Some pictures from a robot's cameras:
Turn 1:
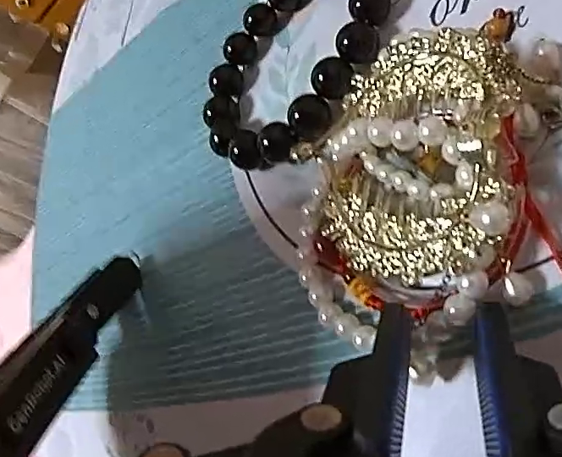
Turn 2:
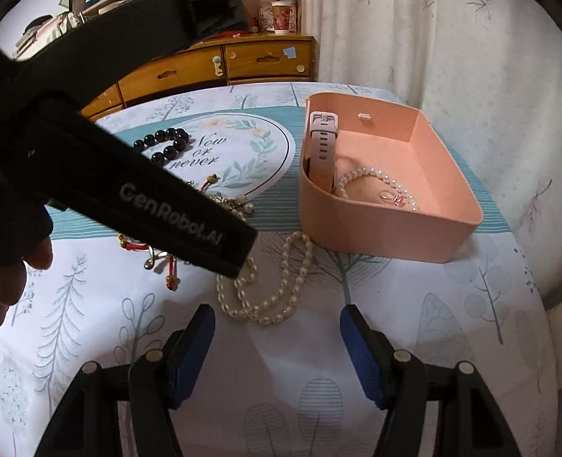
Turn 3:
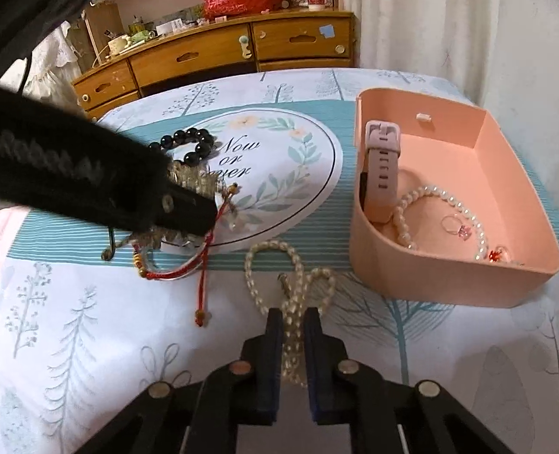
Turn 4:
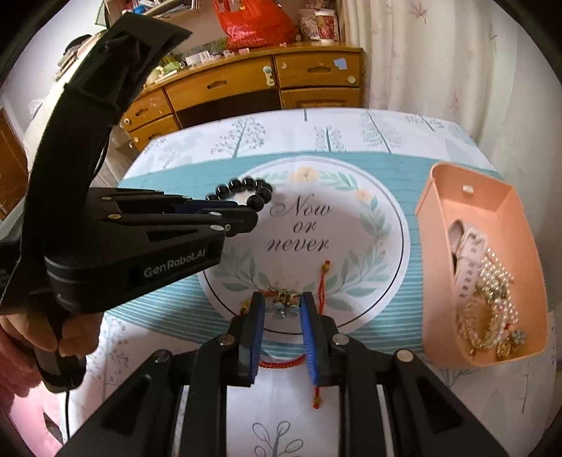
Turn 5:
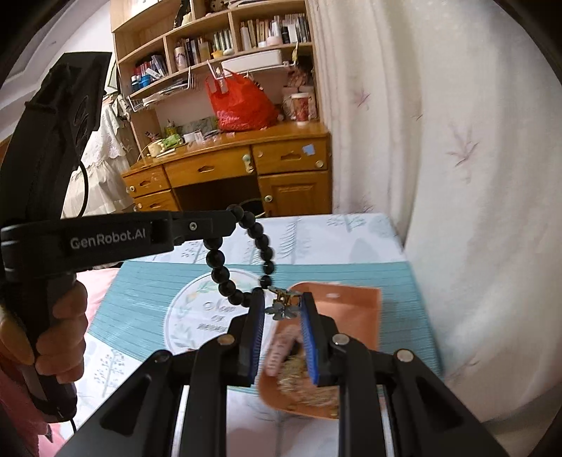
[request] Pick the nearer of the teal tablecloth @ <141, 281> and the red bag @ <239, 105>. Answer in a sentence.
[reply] Comparing how far the teal tablecloth @ <141, 281> and the red bag @ <239, 105> are from the camera, the nearer is the teal tablecloth.
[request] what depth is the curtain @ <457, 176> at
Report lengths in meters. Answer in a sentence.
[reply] The image puts the curtain @ <457, 176> at a depth of 0.172 m.
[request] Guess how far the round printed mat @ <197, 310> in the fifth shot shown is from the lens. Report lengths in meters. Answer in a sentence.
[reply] The round printed mat @ <197, 310> in the fifth shot shown is at a depth of 0.340 m.
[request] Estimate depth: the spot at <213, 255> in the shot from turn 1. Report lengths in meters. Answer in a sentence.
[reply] The spot at <213, 255> in the shot from turn 1 appears at a camera distance of 0.209 m.
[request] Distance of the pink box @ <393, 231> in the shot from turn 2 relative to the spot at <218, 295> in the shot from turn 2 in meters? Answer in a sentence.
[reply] The distance of the spot at <218, 295> in the shot from turn 2 from the pink box @ <393, 231> in the shot from turn 2 is about 0.112 m.
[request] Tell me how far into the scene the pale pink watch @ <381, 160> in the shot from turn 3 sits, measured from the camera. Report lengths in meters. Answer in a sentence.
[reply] The pale pink watch @ <381, 160> in the shot from turn 3 appears at a camera distance of 0.131 m.
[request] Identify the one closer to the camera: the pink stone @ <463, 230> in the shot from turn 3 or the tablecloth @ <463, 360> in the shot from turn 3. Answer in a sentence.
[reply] Between the pink stone @ <463, 230> in the shot from turn 3 and the tablecloth @ <463, 360> in the shot from turn 3, the one that comes first in depth is the tablecloth.
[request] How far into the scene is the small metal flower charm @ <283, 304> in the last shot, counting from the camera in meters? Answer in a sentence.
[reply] The z-distance from the camera to the small metal flower charm @ <283, 304> in the last shot is 0.130 m.
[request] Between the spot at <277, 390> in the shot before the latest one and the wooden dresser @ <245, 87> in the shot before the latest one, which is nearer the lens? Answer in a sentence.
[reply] Between the wooden dresser @ <245, 87> in the shot before the latest one and the spot at <277, 390> in the shot before the latest one, the one more in the foreground is the spot at <277, 390> in the shot before the latest one.
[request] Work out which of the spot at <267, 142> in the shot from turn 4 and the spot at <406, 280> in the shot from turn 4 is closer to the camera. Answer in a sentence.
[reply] Between the spot at <406, 280> in the shot from turn 4 and the spot at <267, 142> in the shot from turn 4, the nearer to the camera turns out to be the spot at <406, 280> in the shot from turn 4.
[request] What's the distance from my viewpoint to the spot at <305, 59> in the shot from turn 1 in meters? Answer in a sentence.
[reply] The image puts the spot at <305, 59> in the shot from turn 1 at a depth of 0.199 m.
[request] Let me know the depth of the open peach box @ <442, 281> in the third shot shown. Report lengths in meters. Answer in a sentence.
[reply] The camera is separated from the open peach box @ <442, 281> in the third shot shown by 0.109 m.
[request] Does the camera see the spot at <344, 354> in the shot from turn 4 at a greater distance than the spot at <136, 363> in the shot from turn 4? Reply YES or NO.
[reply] NO
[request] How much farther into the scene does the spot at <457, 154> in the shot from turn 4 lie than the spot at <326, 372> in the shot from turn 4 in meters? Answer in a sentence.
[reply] With the spot at <326, 372> in the shot from turn 4 set to zero depth, the spot at <457, 154> in the shot from turn 4 sits at 0.164 m.
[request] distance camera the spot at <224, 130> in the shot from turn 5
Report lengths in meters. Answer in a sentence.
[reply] Seen from the camera, the spot at <224, 130> in the shot from turn 5 lies at a depth of 1.057 m.
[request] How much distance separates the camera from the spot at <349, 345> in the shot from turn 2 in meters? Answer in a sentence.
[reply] Relative to the camera, the spot at <349, 345> in the shot from turn 2 sits at a depth of 0.098 m.
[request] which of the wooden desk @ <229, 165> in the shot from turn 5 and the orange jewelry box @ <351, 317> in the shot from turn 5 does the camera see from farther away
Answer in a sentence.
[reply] Given the wooden desk @ <229, 165> in the shot from turn 5 and the orange jewelry box @ <351, 317> in the shot from turn 5, the farther one from the lens is the wooden desk.
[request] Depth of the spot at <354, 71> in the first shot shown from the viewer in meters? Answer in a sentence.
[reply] Seen from the camera, the spot at <354, 71> in the first shot shown lies at a depth of 0.173 m.
